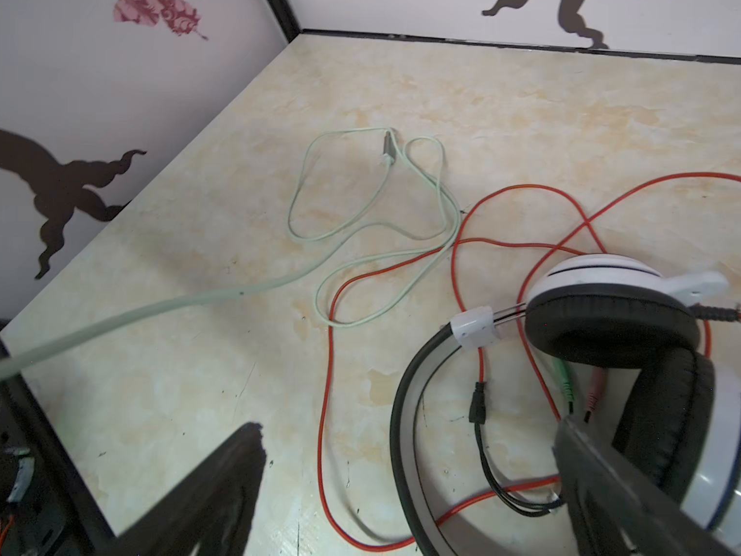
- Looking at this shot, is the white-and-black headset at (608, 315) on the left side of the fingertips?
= nope
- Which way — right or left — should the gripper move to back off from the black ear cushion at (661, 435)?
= left
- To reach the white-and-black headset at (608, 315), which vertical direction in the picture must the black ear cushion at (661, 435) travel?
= up
